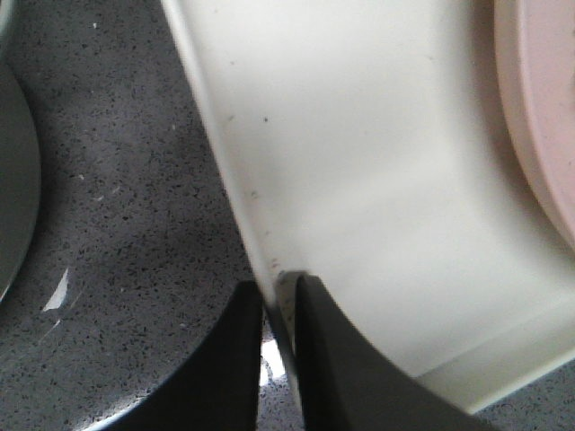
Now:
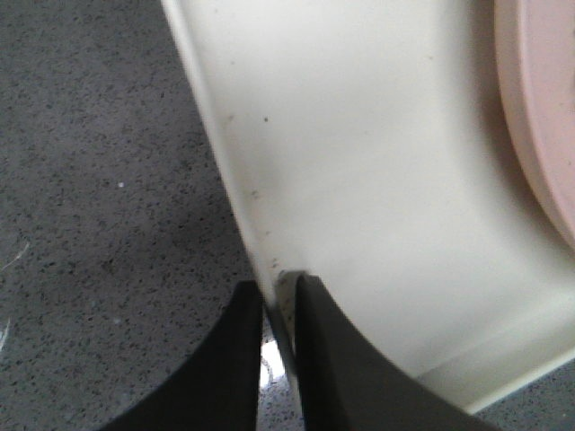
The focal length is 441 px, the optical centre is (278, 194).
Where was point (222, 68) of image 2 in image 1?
moved
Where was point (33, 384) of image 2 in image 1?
[154, 292]
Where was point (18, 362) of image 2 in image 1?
[142, 270]
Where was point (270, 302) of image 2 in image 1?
moved
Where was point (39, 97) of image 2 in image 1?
hidden
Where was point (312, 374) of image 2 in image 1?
on the gripper
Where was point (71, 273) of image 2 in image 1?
[195, 196]
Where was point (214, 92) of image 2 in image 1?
moved
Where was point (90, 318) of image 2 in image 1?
[209, 239]
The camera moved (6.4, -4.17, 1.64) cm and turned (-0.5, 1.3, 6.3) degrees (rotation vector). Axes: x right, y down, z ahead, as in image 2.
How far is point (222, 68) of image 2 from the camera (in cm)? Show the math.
Match in image 1: it moved, so can't triangulate
Estimated depth ≈ 12.1 cm
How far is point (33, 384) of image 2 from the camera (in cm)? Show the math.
Match in image 1: (154, 292)
Lens distortion: small
Without the rotation = (154, 292) rotated by (0.5, -1.3, -6.3) degrees = (155, 302)
Disparity in x = 155 − 33 = 122 px
Pixels from centre = 155 − 278 = -123 px
Depth = (focal length × move right − pixels from centre × move ahead) / disparity = (441 × 6.4 − (-123) × 1.64) / 122 = (2822.4 − (-201.72)) / 122 = 3024.12 / 122 = 24.8 cm
